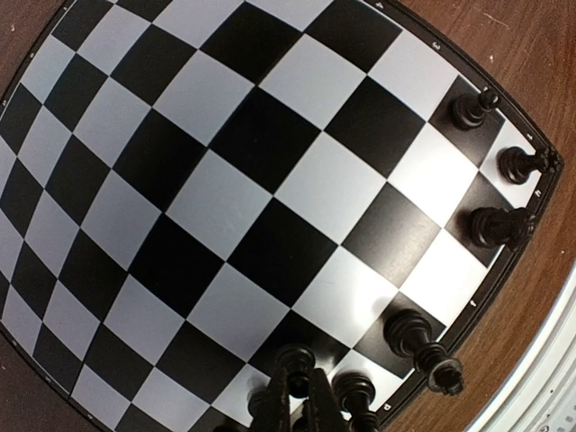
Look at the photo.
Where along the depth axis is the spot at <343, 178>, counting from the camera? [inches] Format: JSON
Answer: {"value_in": 4}
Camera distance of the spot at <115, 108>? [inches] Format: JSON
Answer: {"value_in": 4}
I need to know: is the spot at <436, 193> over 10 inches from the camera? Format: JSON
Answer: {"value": false}
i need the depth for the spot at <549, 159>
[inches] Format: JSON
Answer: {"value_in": 3}
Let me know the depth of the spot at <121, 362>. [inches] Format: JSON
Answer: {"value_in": 5}
